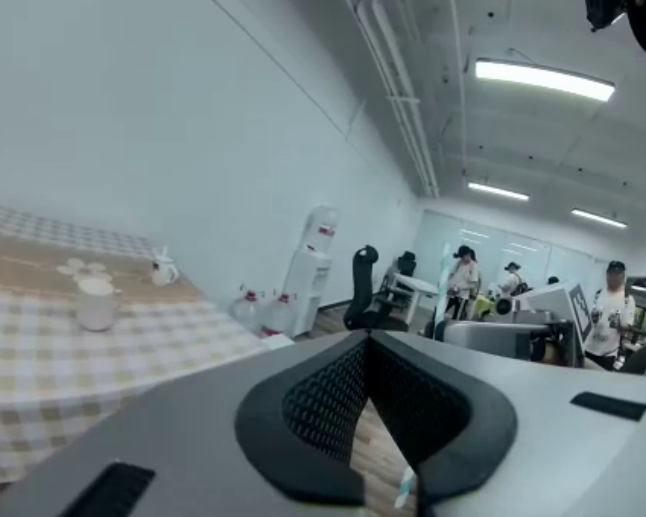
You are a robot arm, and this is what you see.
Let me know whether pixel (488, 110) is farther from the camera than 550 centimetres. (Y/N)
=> N
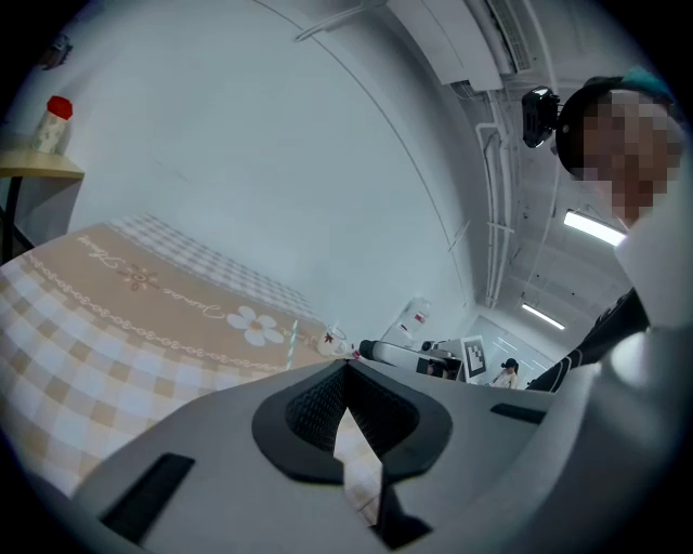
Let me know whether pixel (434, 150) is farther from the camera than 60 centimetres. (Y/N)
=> Y
